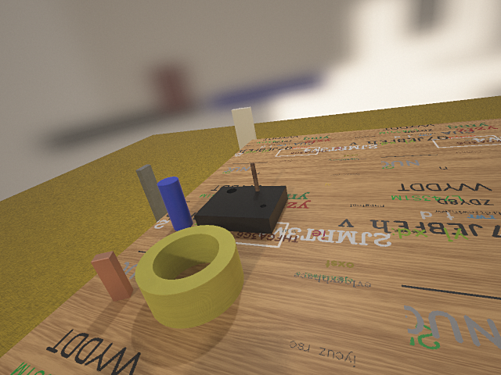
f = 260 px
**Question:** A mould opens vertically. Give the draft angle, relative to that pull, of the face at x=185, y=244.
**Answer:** 0°.

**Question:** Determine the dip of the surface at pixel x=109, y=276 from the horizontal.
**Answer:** 90°.

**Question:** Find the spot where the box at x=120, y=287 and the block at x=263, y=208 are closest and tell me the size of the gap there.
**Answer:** 13 cm.

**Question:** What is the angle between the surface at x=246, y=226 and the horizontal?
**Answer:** 90°.

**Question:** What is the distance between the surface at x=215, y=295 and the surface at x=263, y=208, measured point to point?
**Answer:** 17 cm.

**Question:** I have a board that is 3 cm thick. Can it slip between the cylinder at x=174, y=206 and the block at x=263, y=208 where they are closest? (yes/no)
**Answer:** No.

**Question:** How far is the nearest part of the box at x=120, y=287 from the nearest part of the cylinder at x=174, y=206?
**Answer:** 12 cm.

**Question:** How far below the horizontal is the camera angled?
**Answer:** 25°.

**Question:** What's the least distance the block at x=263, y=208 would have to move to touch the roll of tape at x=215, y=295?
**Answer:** 5 cm.

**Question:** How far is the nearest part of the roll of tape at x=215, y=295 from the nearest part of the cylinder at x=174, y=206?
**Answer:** 8 cm.

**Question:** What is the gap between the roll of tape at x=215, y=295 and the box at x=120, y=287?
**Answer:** 3 cm.

